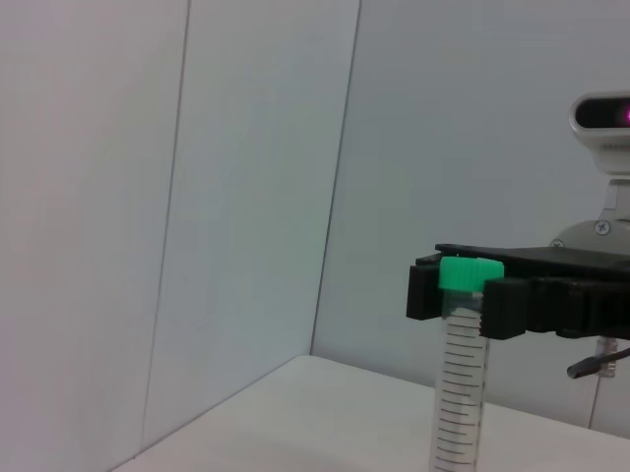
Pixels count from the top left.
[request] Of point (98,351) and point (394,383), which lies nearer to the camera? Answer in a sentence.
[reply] Of point (98,351) and point (394,383), nearest the camera position is point (98,351).
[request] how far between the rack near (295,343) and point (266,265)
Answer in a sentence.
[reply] I can't tell, because I don't see any rack.
